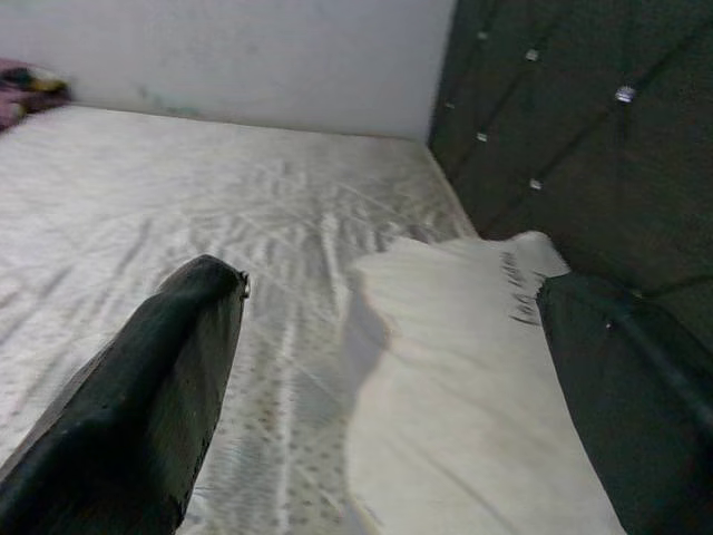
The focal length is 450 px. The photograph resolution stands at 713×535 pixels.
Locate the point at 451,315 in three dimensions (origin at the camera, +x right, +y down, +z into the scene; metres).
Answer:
(0.094, 0.052, 0.454)

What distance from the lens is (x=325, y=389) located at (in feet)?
1.854

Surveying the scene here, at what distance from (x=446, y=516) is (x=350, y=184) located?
2.715 feet

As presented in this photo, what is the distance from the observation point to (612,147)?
551 millimetres

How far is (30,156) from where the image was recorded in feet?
3.174

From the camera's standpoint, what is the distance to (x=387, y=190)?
105.0cm

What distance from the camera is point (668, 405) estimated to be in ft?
0.211

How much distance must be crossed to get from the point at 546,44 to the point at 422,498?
2.268 feet

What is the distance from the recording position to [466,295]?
48.4 cm

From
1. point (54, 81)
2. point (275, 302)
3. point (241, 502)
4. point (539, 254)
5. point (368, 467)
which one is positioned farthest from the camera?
point (54, 81)

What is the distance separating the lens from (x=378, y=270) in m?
0.581

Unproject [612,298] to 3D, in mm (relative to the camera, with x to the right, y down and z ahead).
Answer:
(46, 6, 81)

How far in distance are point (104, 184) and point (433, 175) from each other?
743 millimetres

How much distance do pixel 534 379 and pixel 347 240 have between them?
20.54 inches

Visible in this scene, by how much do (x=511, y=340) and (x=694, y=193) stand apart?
227 millimetres

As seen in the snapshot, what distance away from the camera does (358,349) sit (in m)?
0.490

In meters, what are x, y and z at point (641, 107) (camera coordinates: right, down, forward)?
(0.319, -0.176, 0.511)

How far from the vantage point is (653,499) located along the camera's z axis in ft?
0.225

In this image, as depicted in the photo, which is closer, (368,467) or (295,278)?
(368,467)

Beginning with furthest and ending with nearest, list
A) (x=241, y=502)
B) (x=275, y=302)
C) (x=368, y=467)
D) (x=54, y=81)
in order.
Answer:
(x=54, y=81), (x=275, y=302), (x=241, y=502), (x=368, y=467)

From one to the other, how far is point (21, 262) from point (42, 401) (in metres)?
0.294

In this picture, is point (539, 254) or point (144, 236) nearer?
point (539, 254)

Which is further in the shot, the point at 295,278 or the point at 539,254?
the point at 295,278
